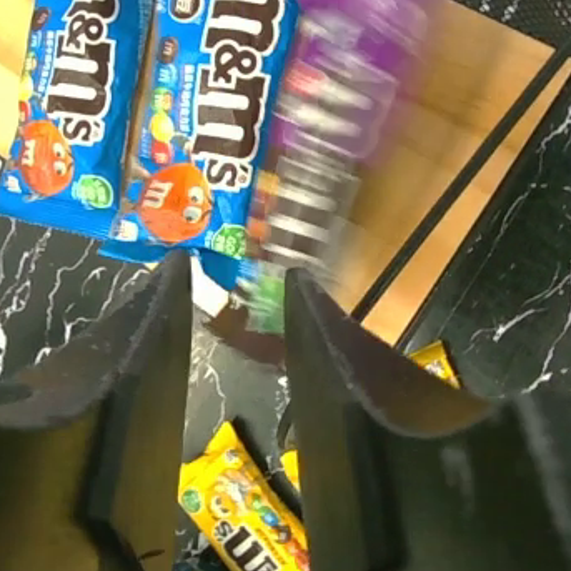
Between saying the blue candy bag seen at [59, 182] is on the photo's right and saying it is on the photo's left, which is accurate, the second or the first?
the second

Suppose the blue candy bag seen at [59, 182] gets bumped rightward in the photo. Does that move it toward the centre?
yes

